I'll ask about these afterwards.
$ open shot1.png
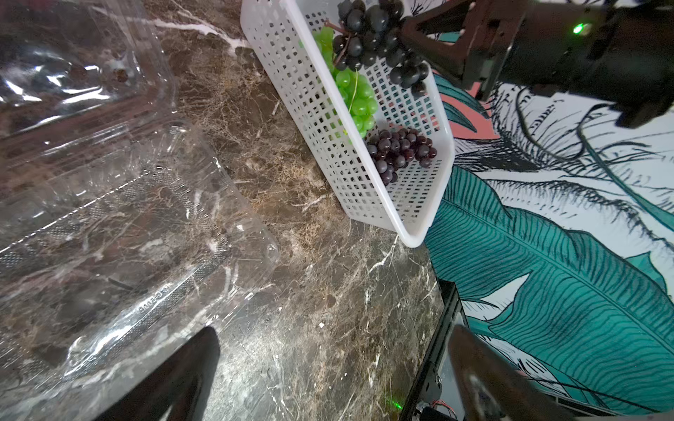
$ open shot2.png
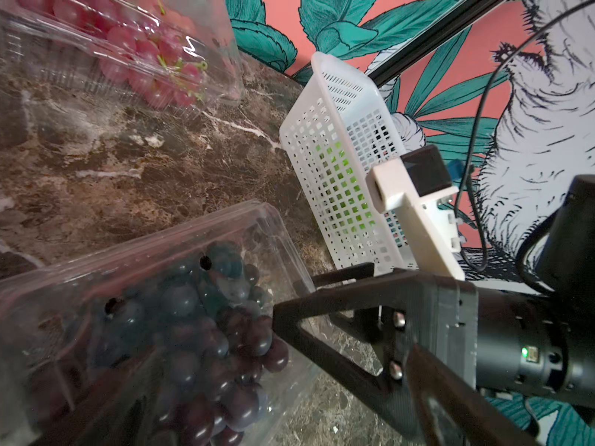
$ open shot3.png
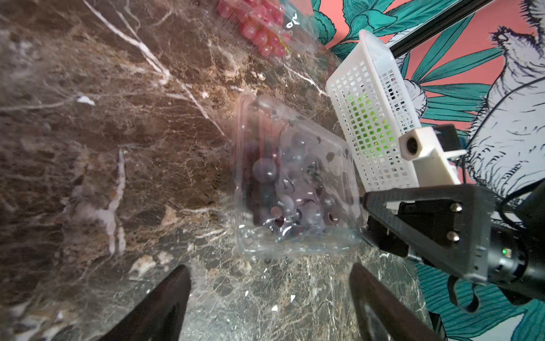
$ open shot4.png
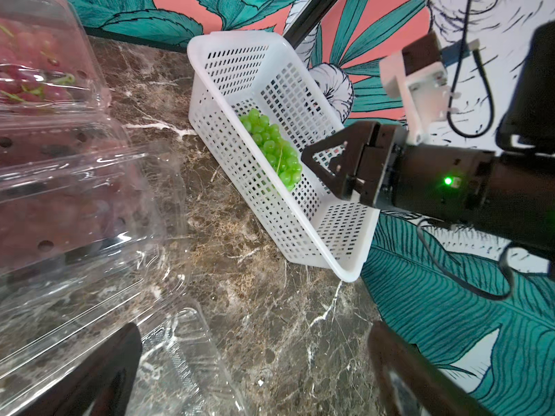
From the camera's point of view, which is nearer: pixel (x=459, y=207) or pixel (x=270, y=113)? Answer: Pixel (x=459, y=207)
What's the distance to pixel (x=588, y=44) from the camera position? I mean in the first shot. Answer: 0.160 meters
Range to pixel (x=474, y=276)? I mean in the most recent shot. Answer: 0.485 meters
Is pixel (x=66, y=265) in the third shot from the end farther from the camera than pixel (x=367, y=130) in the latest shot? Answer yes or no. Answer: No
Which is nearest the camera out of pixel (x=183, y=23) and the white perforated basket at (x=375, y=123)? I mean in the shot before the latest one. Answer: Pixel (x=183, y=23)
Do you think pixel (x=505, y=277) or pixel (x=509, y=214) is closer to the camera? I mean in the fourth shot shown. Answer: Pixel (x=509, y=214)
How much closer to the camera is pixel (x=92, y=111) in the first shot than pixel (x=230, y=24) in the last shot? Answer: 0.262 meters
